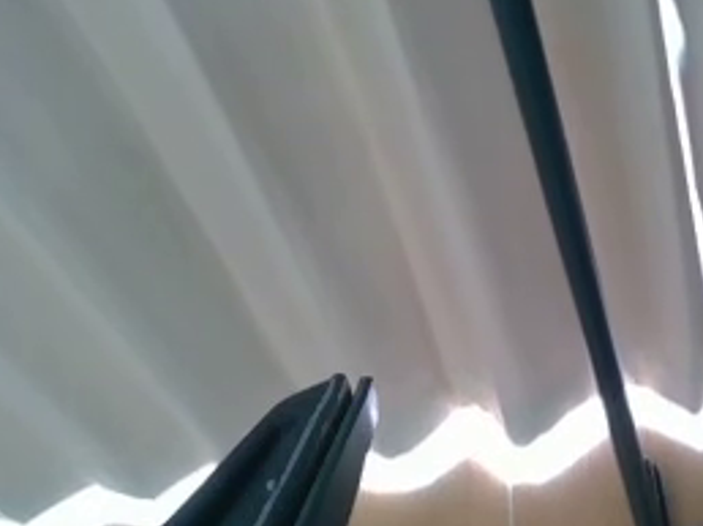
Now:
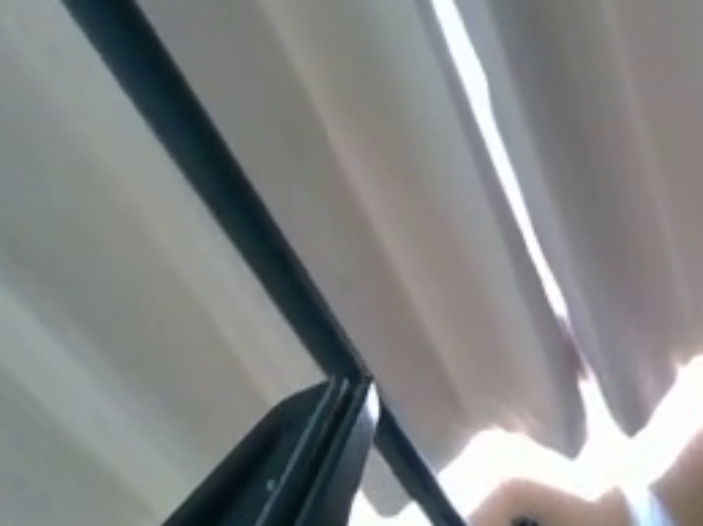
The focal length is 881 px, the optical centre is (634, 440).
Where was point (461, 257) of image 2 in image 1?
[637, 205]
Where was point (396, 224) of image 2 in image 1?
[588, 169]
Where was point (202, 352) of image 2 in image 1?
[399, 268]
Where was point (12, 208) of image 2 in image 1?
[279, 117]
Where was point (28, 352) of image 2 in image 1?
[255, 251]
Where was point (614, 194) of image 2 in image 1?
out of view
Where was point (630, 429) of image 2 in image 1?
out of view
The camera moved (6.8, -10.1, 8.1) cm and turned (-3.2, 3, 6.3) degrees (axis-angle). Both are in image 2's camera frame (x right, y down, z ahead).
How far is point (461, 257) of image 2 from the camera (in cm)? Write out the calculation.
In image 1: (637, 205)
Lens distortion: small
Without the rotation = (637, 205) rotated by (3.2, -3, -6.3) degrees = (562, 155)
Parallax in y = 155 - 257 = -102 px
Pixels from centre = 155 - 440 = -285 px
Depth = (focal length × move down - pixels from centre × move ahead) / parallax = (881 × (-10.1) - (-285) × 8.1) / (-102) = (-8898.1 - (-2308.5)) / (-102) = -6589.6 / (-102) = 64.6 cm
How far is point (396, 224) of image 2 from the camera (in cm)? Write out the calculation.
In image 1: (588, 169)
Lens distortion: small
Without the rotation = (588, 169) rotated by (3.2, -3, -6.3) degrees = (507, 122)
Parallax in x = 507 - 396 = 111 px
Pixels from centre = 507 - 634 = -127 px
Depth = (focal length × move right - pixels from centre × move ahead) / parallax = (881 × 6.8 - (-127) × 8.1) / 111 = (5990.8 - (-1028.7)) / 111 = 7019.5 / 111 = 63.2 cm
